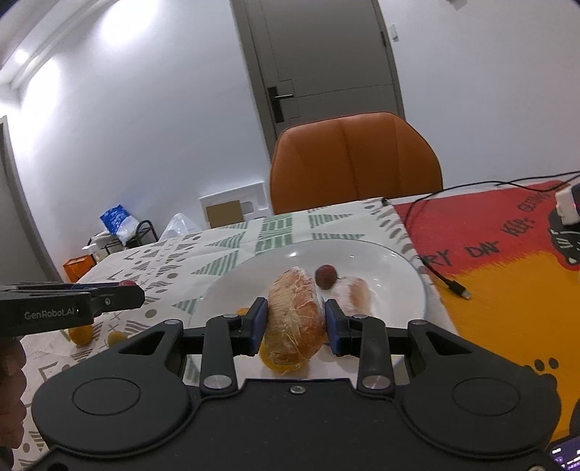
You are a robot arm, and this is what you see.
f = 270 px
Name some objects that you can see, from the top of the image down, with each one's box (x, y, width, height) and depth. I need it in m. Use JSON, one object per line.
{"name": "gray door", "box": [244, 0, 159, 135], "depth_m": 1.365}
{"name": "brown leather chair", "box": [270, 112, 173, 102], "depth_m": 0.725}
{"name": "black USB cable", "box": [381, 170, 199, 130], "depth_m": 0.237}
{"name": "blue snack bag", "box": [100, 205, 30, 29], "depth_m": 1.648}
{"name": "clear plastic bag", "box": [160, 213, 42, 28], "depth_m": 1.639}
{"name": "white plate", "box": [189, 239, 237, 146], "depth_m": 0.214}
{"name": "orange box", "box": [63, 255, 33, 28], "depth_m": 1.898}
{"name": "brown round fruit", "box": [315, 264, 23, 26], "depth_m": 0.272}
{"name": "yellow fruit", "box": [68, 325, 25, 22], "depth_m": 0.257}
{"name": "yellow fruit", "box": [107, 330, 21, 17], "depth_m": 0.248}

